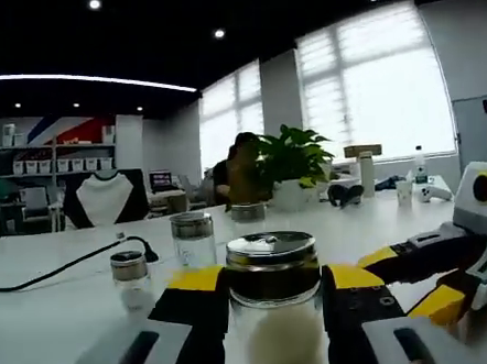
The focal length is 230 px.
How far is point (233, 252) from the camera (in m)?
0.10
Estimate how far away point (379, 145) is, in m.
1.74
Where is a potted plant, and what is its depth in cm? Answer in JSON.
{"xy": [293, 158], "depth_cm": 95.0}
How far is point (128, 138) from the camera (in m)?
4.31
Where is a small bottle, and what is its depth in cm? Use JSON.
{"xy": [420, 164], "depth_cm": 98.4}
